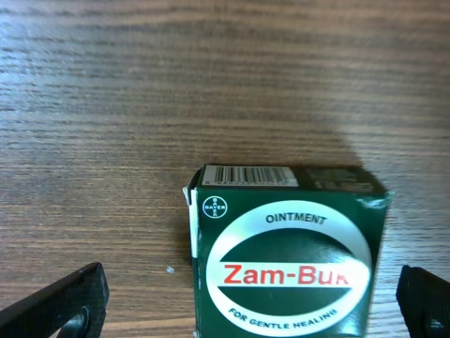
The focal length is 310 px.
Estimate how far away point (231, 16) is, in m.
0.100
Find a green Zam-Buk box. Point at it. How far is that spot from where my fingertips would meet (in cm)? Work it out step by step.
Where the fingertips would meet: pixel (259, 280), depth ≈ 9.5 cm
Green Zam-Buk box: pixel (287, 221), depth ≈ 9.6 cm
Forward = object depth − fingertip depth = 9.6 − 9.5 = 0.1 cm
Right of the fingertips ≈ 0.9 cm
Down from the fingertips ≈ -1.8 cm
Total distance = √(forward² + right² + down²) = √(0.1² + 0.9² + (-1.8)²) = 2.0 cm
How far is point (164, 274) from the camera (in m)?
0.129
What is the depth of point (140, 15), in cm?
9.8
